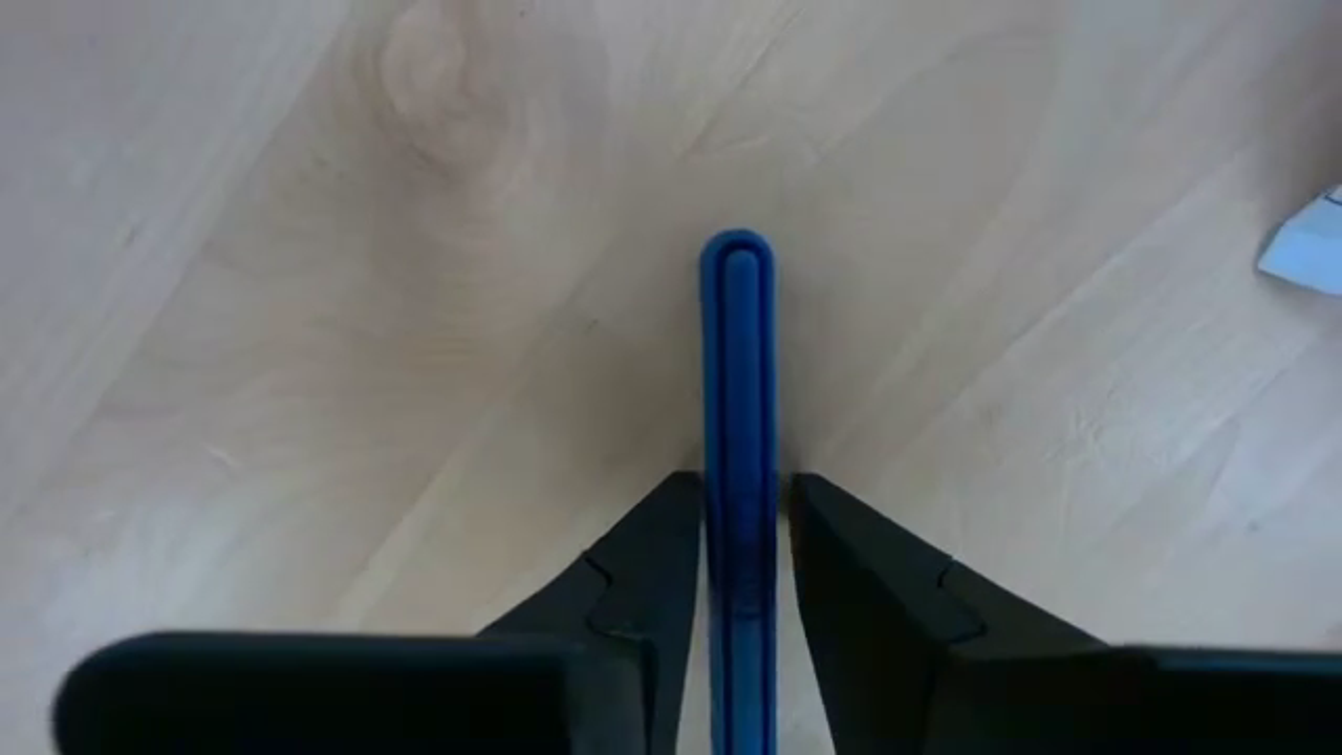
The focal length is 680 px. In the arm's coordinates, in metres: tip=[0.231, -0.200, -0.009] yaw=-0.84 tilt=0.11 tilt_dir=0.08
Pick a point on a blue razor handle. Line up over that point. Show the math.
Blue razor handle: pixel (737, 420)
Where the gripper would land: (740, 502)
Gap right in the picture ≈ -0.002 m
Gap up in the picture ≈ 0.016 m
Picture right, in the arm's axes = (cos(yaw), sin(yaw)) = (cos(-0.84), sin(-0.84)) = (0.667, -0.745)
Picture up, in the arm's axes = (-sin(yaw), cos(yaw)) = (0.745, 0.667)
Move = gap right × picture right + gap up × picture up = -0.002 × (0.667, -0.745) + 0.016 × (0.745, 0.667) = (0.011, 0.012) m
Target = tip + move = (0.231, -0.200) + (0.011, 0.012) = (0.242, -0.188) m
Length of the move = √(0.011² + 0.012²) = 0.016 m
Lined up before the move (within 0.02 m)? 0.016 < 0.02, so yes
